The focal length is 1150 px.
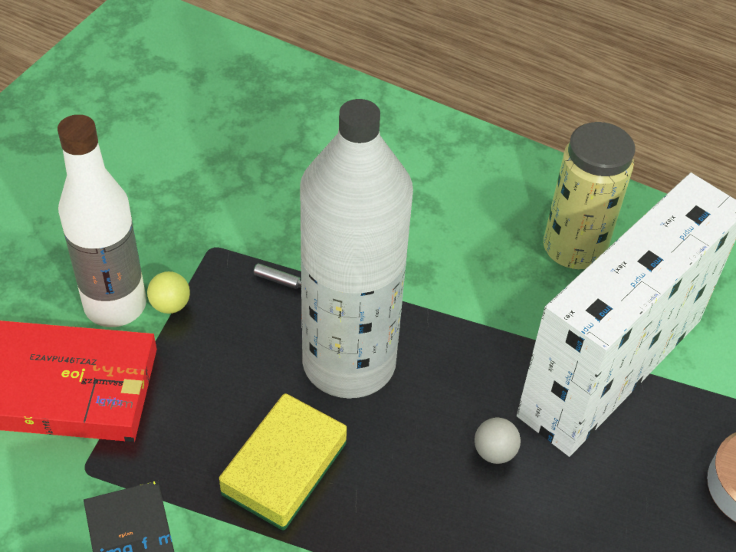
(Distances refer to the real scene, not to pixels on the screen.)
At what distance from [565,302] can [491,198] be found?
31.4 cm

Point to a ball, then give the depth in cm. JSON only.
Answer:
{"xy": [168, 292], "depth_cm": 106.8}

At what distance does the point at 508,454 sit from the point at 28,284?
49.1 centimetres

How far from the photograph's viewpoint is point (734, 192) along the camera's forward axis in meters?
2.470

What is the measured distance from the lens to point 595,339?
0.892 m

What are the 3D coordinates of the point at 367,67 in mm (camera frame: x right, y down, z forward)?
(-1, -489, 2683)

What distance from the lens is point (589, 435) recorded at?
1.023 m

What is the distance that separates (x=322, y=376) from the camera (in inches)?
40.57

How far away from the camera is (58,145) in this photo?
1.234 metres

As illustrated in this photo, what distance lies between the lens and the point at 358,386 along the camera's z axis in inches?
40.60

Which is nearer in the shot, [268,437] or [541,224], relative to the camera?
[268,437]

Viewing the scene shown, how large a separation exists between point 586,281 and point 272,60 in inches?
21.99

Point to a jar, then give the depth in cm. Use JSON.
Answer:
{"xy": [589, 194], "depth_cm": 106.1}

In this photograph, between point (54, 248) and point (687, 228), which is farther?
point (54, 248)

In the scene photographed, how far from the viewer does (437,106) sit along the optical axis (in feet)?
4.245

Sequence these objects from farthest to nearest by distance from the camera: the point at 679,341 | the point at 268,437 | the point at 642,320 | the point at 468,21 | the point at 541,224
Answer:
1. the point at 468,21
2. the point at 541,224
3. the point at 679,341
4. the point at 268,437
5. the point at 642,320

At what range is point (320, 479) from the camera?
989mm

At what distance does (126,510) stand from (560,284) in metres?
0.516

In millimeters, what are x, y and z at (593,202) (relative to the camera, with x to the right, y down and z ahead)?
(210, -69, 1067)
